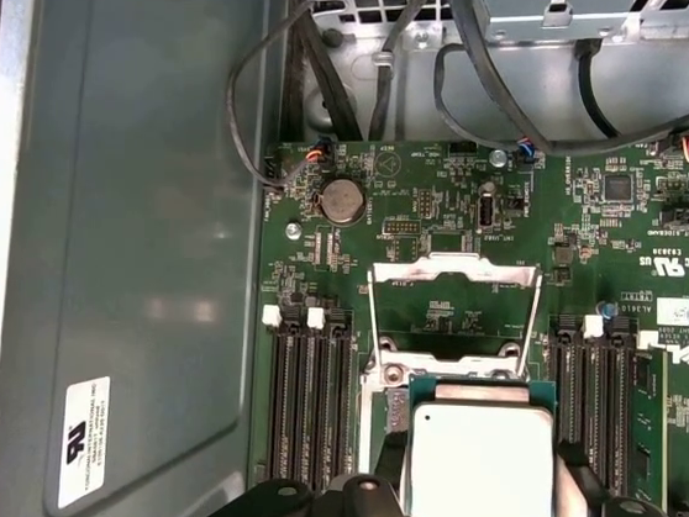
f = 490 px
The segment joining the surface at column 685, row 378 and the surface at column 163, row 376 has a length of 20.6 centimetres.
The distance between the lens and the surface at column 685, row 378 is 19.7 centimetres.
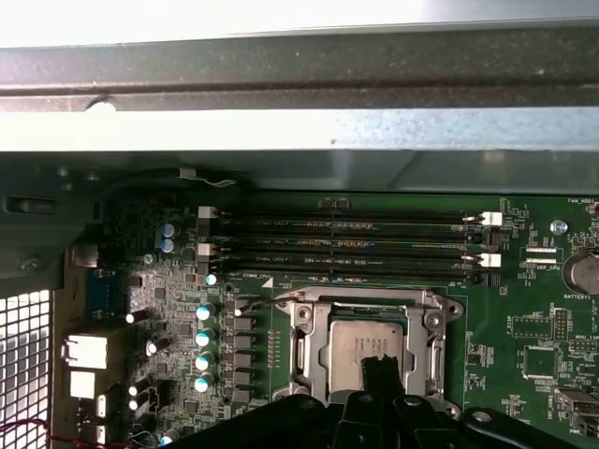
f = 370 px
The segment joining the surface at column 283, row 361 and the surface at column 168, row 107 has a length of 17.7 centimetres.
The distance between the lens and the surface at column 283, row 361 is 21.2 centimetres.
